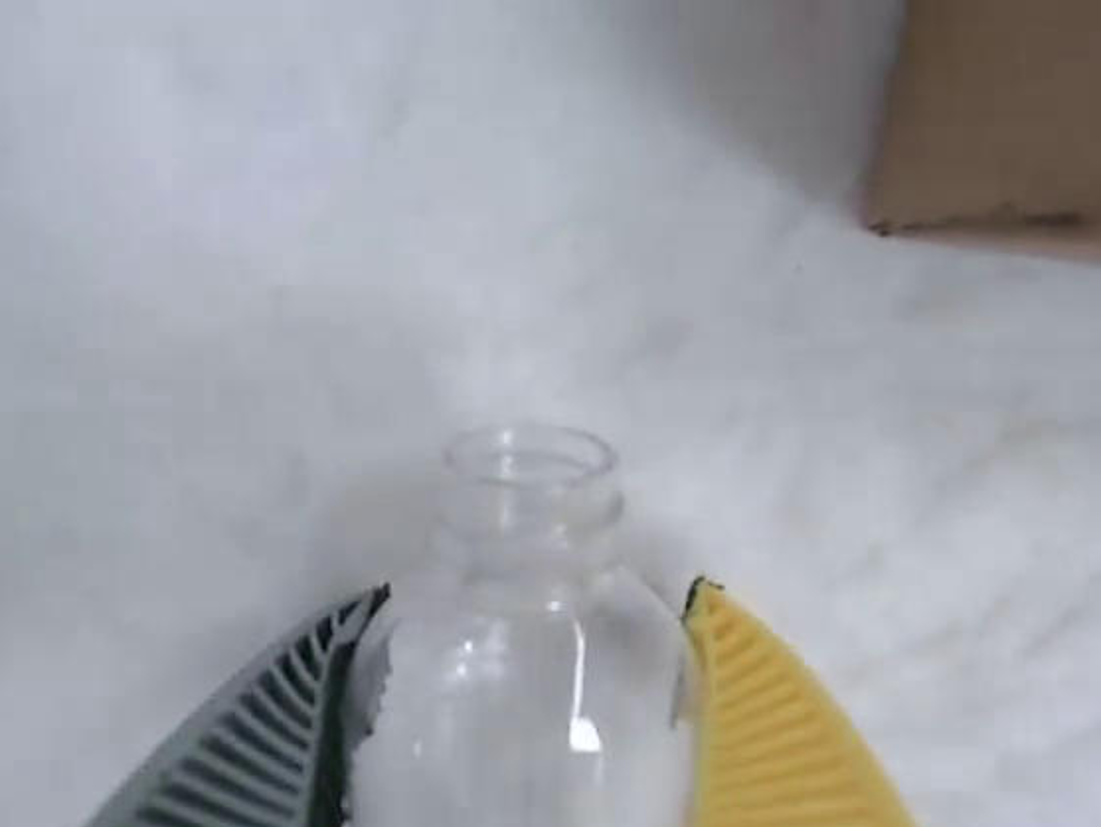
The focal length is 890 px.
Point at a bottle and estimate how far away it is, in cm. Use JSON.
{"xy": [520, 687], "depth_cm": 10.3}
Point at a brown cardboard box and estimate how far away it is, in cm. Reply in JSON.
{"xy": [999, 143], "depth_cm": 8.5}
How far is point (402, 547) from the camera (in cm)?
12.8
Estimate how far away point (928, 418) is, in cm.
12.5
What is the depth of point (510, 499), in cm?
11.6
